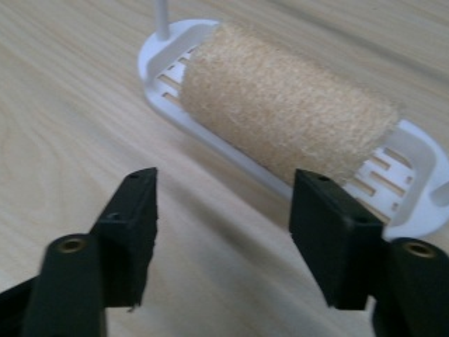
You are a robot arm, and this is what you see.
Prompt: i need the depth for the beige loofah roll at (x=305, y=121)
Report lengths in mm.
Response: 110

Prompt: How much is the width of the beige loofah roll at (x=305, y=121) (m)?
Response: 0.043

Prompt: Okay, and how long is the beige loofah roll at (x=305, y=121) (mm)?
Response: 78

